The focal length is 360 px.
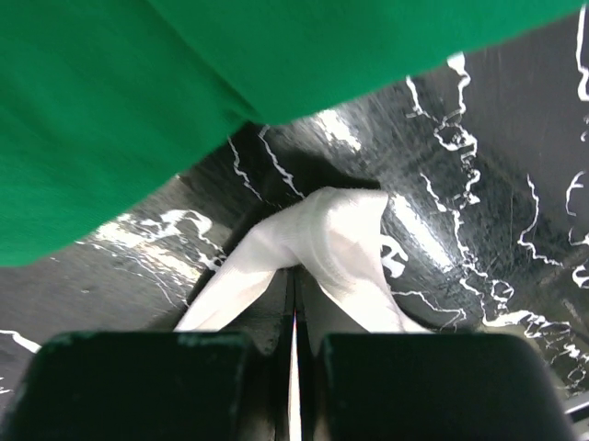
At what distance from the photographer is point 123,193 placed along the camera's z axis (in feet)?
0.281

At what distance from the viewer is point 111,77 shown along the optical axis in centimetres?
6.4

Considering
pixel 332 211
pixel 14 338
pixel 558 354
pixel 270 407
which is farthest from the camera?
pixel 558 354

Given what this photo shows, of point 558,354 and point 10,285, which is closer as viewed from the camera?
point 10,285

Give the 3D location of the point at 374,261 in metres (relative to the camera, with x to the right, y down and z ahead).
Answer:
(0.032, 0.016, 0.151)

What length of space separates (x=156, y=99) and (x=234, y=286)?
0.088 metres

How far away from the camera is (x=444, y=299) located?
19.5 cm

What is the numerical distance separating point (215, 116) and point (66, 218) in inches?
1.67

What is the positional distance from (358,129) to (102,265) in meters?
0.105

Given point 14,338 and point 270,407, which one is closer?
point 270,407

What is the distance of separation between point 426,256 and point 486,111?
0.070 m

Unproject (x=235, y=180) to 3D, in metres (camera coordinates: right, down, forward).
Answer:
(-0.021, -0.015, 0.121)

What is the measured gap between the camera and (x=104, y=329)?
0.517ft

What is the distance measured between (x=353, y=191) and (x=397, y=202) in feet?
0.071

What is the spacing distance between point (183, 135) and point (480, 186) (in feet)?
0.388

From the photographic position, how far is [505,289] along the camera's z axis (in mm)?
200

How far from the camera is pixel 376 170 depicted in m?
0.130

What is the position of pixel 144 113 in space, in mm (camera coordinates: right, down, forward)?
(-31, -22, 72)

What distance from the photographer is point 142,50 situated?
0.203 ft

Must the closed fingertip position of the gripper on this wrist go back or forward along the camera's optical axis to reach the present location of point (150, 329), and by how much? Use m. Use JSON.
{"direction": "forward", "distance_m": 0.020}

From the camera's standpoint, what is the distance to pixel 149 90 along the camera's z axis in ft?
0.226

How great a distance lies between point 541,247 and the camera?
18.0cm

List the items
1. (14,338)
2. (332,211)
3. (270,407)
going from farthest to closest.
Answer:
(14,338), (332,211), (270,407)

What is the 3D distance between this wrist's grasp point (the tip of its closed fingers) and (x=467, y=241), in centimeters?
8.2

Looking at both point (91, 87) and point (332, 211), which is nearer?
point (91, 87)

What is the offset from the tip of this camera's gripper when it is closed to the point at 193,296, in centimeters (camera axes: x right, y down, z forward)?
(-4.3, 1.2, 0.5)

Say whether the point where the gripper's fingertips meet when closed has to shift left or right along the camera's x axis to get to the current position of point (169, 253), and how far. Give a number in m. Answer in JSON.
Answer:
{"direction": "left", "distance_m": 0.047}
